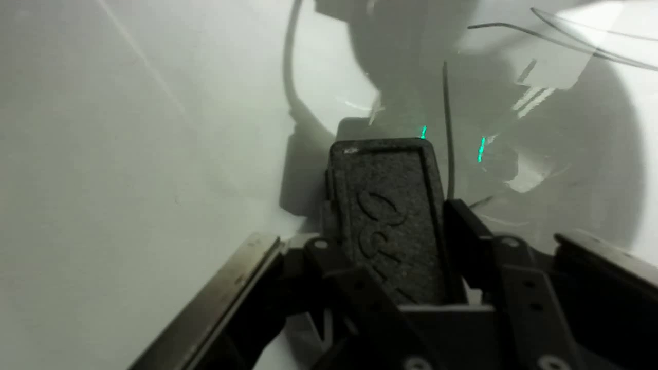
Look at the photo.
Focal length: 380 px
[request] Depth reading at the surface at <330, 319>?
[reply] 103 mm or so.
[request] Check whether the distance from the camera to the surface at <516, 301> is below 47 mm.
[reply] No
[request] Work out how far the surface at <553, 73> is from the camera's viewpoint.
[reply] Roughly 244 mm from the viewpoint.
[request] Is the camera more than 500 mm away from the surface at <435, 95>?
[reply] No
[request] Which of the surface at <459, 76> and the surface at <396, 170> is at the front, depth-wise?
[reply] Pretty sure it's the surface at <396, 170>.
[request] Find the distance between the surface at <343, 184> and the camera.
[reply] It's roughly 160 mm from the lens.
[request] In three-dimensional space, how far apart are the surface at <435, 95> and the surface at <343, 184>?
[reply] Straight line: 116 mm.
